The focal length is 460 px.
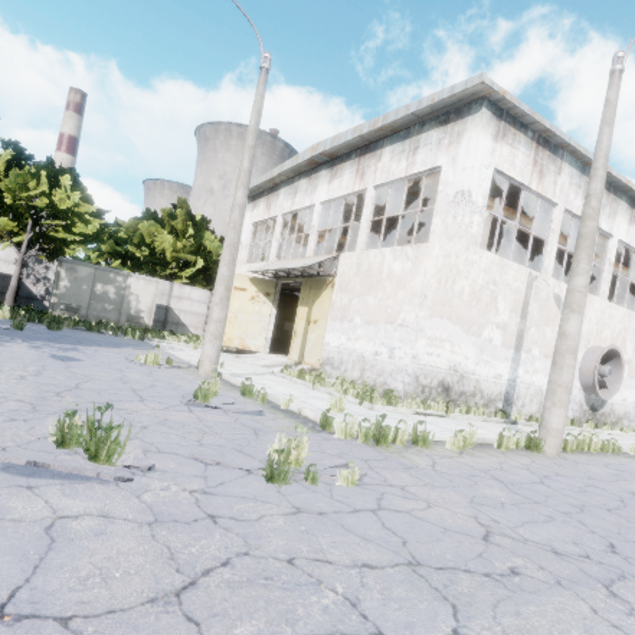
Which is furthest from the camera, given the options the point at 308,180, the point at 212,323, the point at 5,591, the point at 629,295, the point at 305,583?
the point at 629,295

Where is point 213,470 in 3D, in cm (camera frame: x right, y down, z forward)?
(-105, 156, 464)

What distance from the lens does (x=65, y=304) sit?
2582cm

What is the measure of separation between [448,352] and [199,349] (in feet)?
46.5

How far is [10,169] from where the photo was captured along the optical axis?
2298 cm

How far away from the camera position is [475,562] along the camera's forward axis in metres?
3.52

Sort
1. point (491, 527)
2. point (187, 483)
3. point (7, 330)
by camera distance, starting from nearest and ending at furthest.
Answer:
point (187, 483)
point (491, 527)
point (7, 330)

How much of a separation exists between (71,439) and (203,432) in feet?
6.24

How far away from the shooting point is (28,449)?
425 centimetres

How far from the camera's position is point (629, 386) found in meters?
20.4

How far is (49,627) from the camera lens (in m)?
2.01

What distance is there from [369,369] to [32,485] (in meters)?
13.8

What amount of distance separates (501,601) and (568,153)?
17.8 meters

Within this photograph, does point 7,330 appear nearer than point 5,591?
No

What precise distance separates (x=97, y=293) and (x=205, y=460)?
81.1 feet

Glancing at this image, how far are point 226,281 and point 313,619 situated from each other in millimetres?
10719

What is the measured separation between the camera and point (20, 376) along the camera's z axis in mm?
7731

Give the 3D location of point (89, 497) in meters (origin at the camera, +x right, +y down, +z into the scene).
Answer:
(-1.72, 1.37, 3.46)

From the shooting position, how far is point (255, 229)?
30397 millimetres

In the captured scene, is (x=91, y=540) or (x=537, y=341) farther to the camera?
(x=537, y=341)

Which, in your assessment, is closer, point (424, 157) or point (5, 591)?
point (5, 591)

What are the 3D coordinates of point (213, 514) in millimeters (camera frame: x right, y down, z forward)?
(-807, 1548, 3543)

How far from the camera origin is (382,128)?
711 inches
